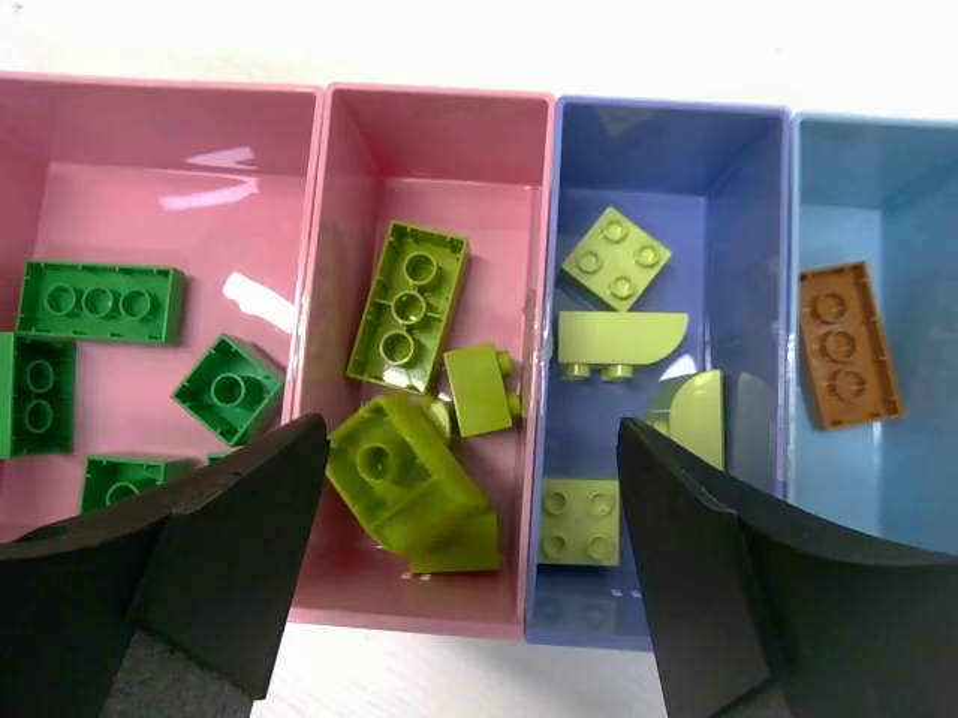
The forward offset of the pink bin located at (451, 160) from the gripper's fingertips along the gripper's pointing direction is thirteen centimetres.
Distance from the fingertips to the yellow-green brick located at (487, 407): six centimetres.
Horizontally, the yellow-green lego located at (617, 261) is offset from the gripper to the right.
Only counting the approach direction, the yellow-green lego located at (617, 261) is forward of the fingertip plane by nine centimetres.
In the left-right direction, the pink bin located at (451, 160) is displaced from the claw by one centimetre left.
